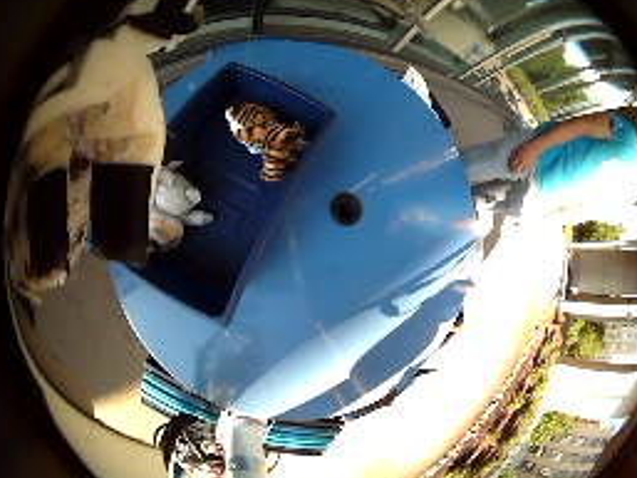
Input: How far does the camera sit from the orange striped toy at (266, 137)? A rough figure will do.
Output: 27 cm.
Input: How far is the small white toy at (177, 204) to the round blue table at (387, 273)? A rough figure will do.
Output: 45 cm.
Input: In this photo, does the round blue table at (387, 273) lie less than 24 cm from the point the shot was taken from? Return a boolean.
Output: False
Input: Tell me if the surface at (492, 236) is beyond 100 cm from the camera. Return a boolean.
Output: True
Input: The surface at (509, 291) vs the small white toy at (177, 204): how much deeper into the scene is the first? A rough figure will do.
Output: 162 cm.
Input: distance camera the dark blue container at (231, 199)
A rough figure will do.
Output: 33 cm.
